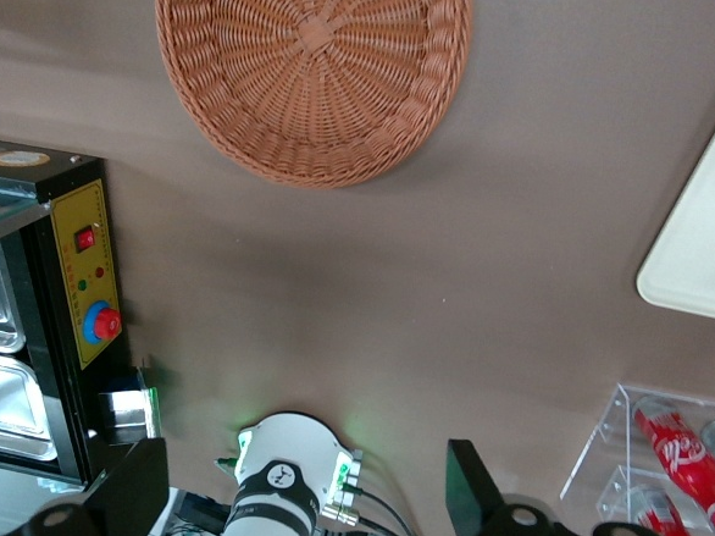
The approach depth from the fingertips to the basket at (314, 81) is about 36.8cm.
